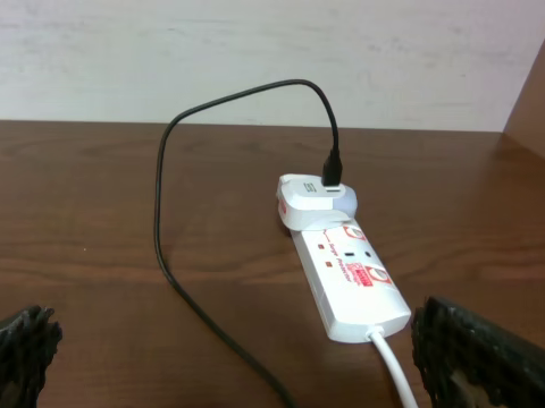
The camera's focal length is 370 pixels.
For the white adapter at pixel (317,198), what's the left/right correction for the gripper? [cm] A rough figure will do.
8 cm to the right to line up with the white adapter at pixel (317,198).
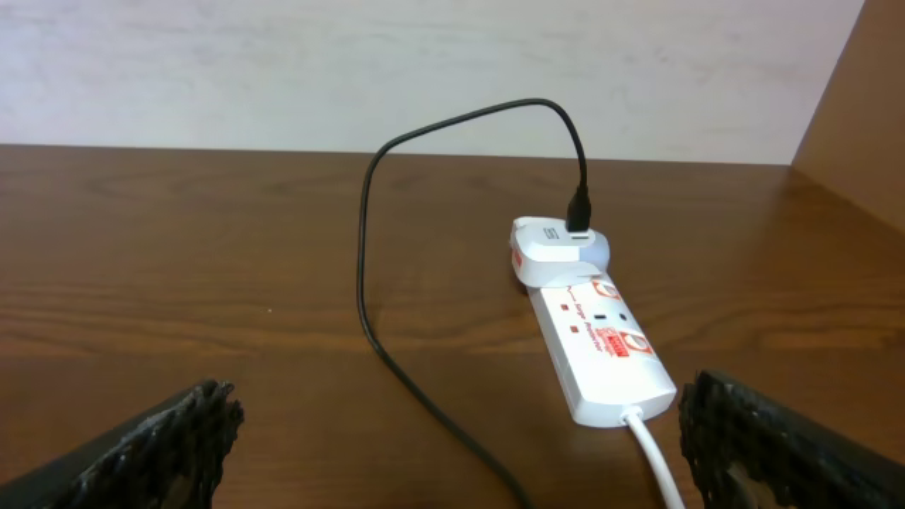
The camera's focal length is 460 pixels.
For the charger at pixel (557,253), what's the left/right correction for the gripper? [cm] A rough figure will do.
8 cm to the right to line up with the charger at pixel (557,253).
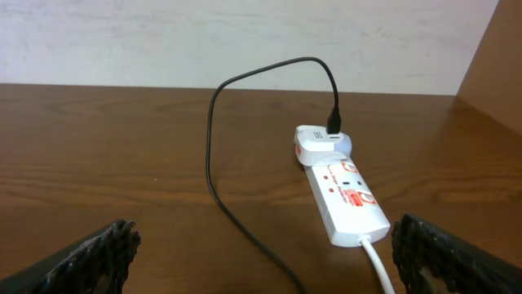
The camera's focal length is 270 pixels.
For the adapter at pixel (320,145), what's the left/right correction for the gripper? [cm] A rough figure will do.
8 cm to the right to line up with the adapter at pixel (320,145).
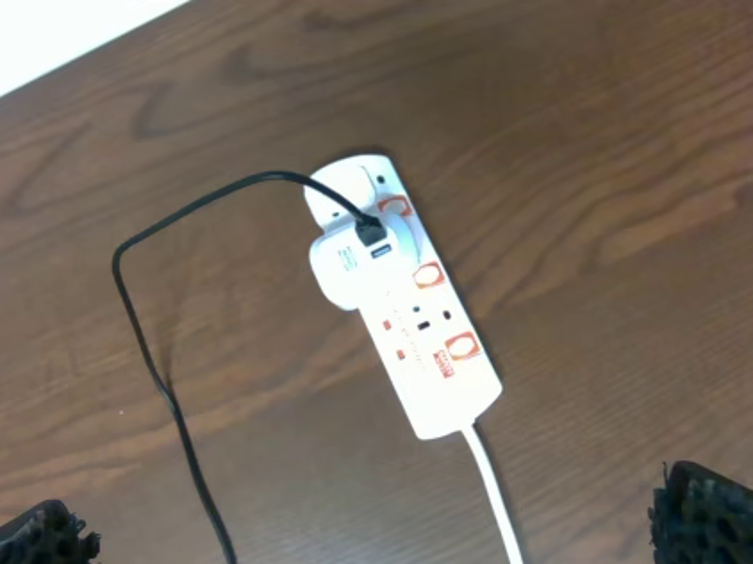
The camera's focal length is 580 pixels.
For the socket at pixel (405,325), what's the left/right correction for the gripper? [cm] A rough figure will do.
4 cm to the right to line up with the socket at pixel (405,325).
